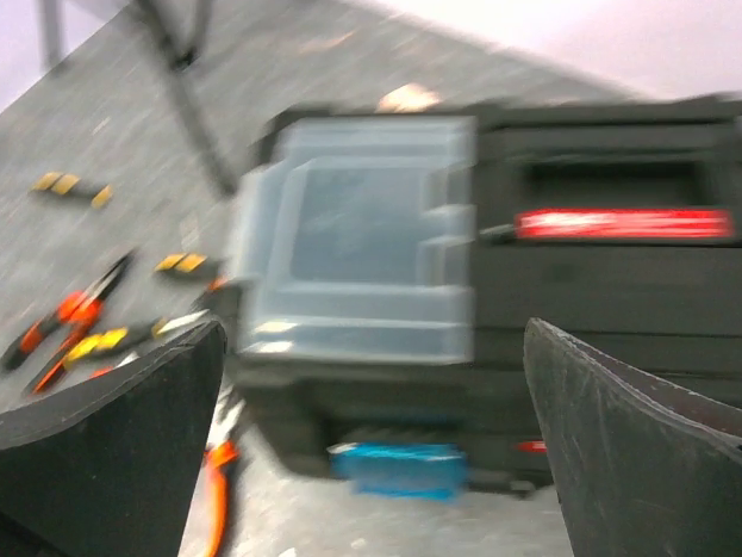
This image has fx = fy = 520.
Were the red label at (x=546, y=223) exchanged with an item placed at the very middle of the picture, in which direction, right or left, would the red label at (x=546, y=223) be carried?
Options: left | right
left
To put the red label at (x=546, y=223) dead centre, is aiming the camera a bit more to the right the correct fix?
Options: yes | no
yes
